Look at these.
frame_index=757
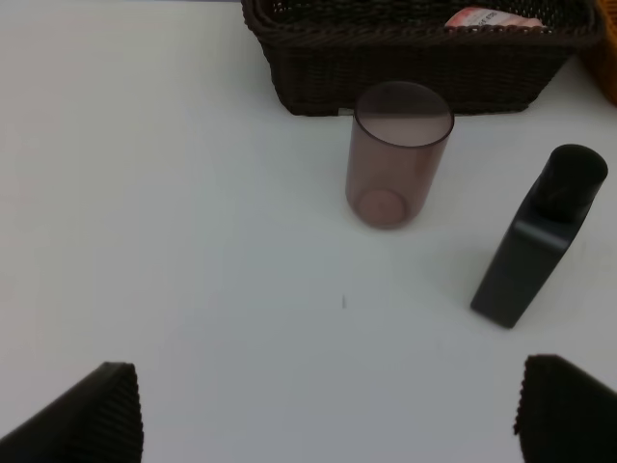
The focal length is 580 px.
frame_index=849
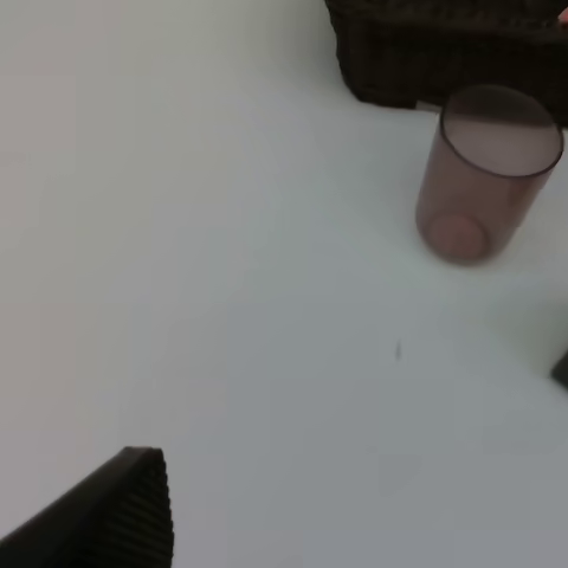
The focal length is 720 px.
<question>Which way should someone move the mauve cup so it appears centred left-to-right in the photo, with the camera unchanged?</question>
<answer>left</answer>
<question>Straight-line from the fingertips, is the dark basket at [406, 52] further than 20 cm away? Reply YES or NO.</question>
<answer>YES</answer>
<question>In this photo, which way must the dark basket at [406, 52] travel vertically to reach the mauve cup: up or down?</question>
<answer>down</answer>
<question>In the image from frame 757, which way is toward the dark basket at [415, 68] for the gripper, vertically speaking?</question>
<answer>up</answer>
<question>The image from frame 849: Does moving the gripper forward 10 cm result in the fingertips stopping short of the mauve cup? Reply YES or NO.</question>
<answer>YES</answer>
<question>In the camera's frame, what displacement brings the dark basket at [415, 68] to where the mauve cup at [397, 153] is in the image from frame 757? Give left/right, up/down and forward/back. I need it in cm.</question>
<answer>2.8 left / 8.1 down / 9.2 back</answer>
